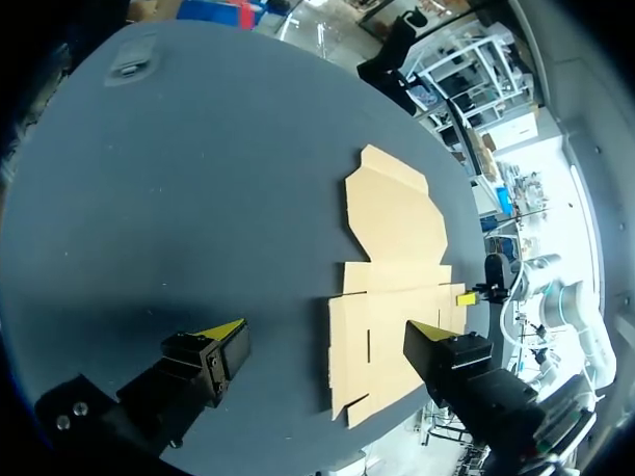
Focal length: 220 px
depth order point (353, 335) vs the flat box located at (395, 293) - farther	the flat box located at (395, 293)
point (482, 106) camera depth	2121 mm
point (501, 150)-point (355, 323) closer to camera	point (355, 323)
